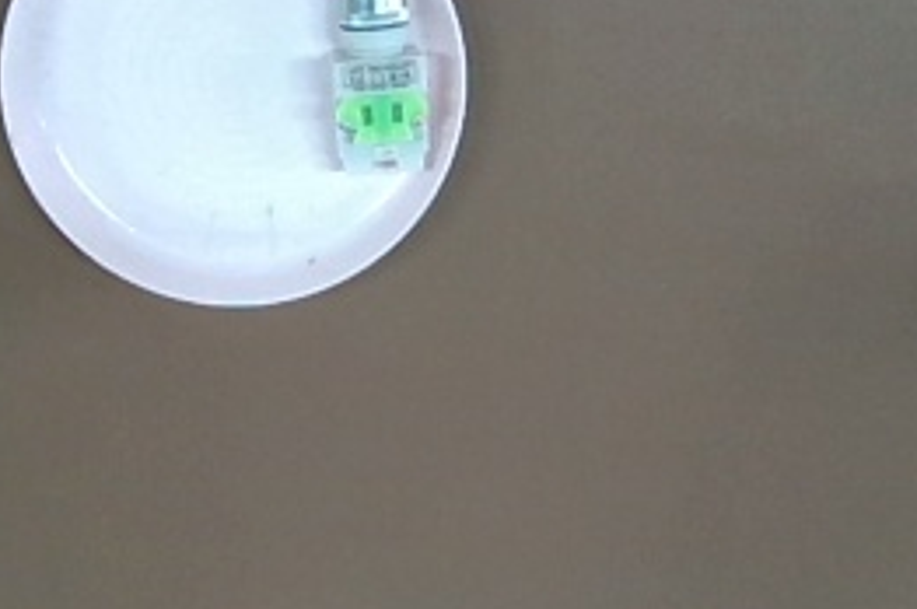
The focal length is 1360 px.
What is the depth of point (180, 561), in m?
0.604
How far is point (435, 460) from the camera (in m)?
0.601
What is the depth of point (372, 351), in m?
0.587
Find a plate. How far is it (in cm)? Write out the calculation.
Location: (166, 40)
Opposite edges: (1, 78), (463, 78)
Size in the image = 463 - 1 = 462 px
True size ≈ 18.5 cm
Distance = focal length · true size / size in the image = 1360 · 18.5 / 462 = 54.5 cm
